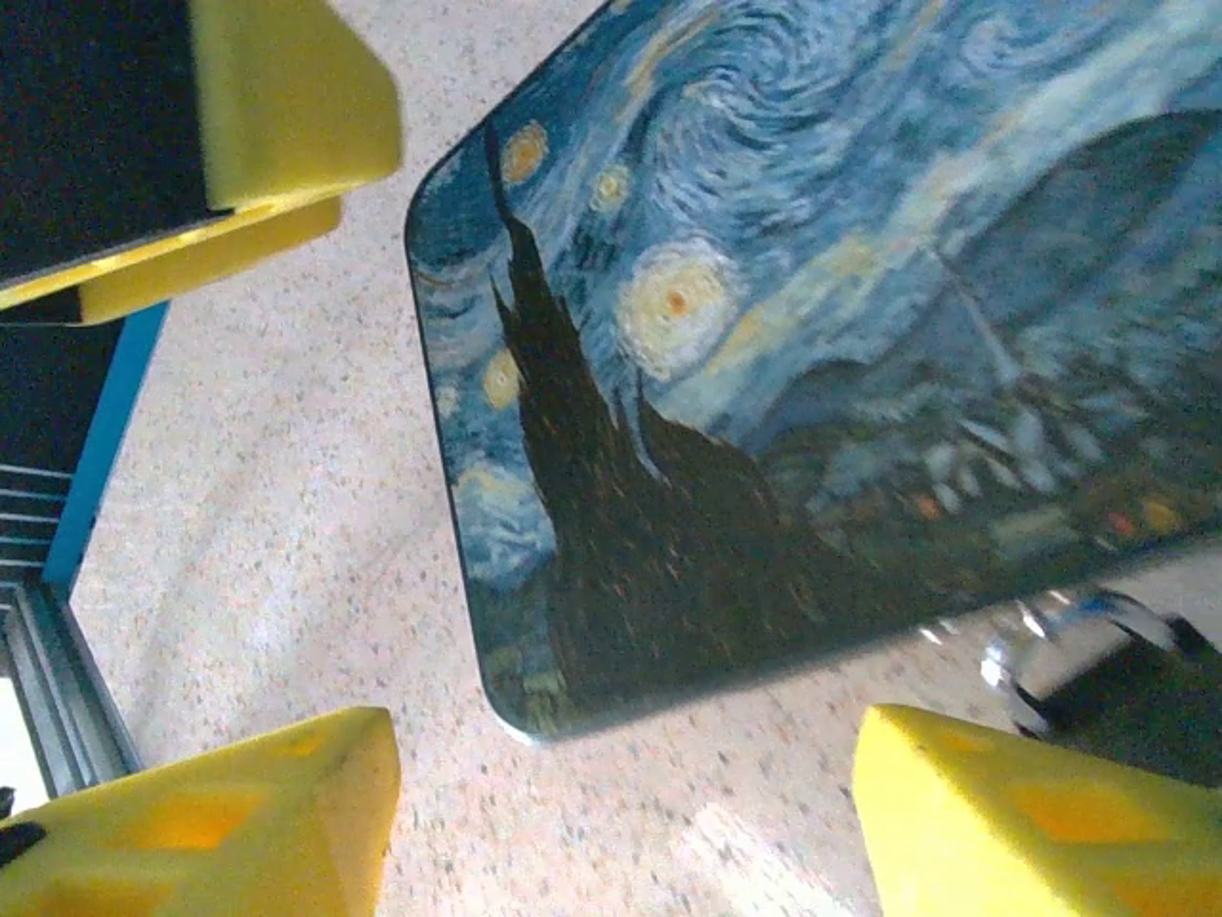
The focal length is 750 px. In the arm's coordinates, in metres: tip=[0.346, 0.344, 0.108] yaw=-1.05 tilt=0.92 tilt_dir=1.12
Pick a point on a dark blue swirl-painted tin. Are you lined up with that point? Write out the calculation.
Dark blue swirl-painted tin: pixel (802, 325)
Where the gripper would land if lowered straight down: (706, 731)
Error right in the picture: about 0.021 m
Error up in the picture: about 0.057 m
Picture right, in the arm's axes = (cos(yaw), sin(yaw)) = (cos(-1.05), sin(-1.05)) = (0.498, -0.867)
Picture up, in the arm's axes = (-sin(yaw), cos(yaw)) = (0.867, 0.498)
Move = error right * picture right + error up * picture up = 0.021 * (0.498, -0.867) + 0.057 * (0.867, 0.498) = (0.060, 0.010) m
Target = tip + move = (0.346, 0.344) + (0.060, 0.010) = (0.406, 0.354) m
Length of the move = sqrt(0.060^2 + 0.010^2) = 0.061 m
Lined up (within 0.02 m)? 0.061 >= 0.02, so no
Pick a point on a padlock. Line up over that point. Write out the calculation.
Padlock: pixel (1098, 660)
Where the gripper would land if lowered straight down: (706, 731)
Error right in the picture: about 0.047 m
Error up in the picture: about 0.009 m
Picture right, in the arm's axes = (cos(yaw), sin(yaw)) = (cos(-1.05), sin(-1.05)) = (0.498, -0.867)
Picture up, in the arm's axes = (-sin(yaw), cos(yaw)) = (0.867, 0.498)
Move = error right * picture right + error up * picture up = 0.047 * (0.498, -0.867) + 0.009 * (0.867, 0.498) = (0.031, -0.036) m
Target = tip + move = (0.346, 0.344) + (0.031, -0.036) = (0.377, 0.308) m
Length of the move = sqrt(0.031^2 + (-0.036)^2) = 0.048 m
Lined up already (within 0.02 m)? 0.048 >= 0.02, so no
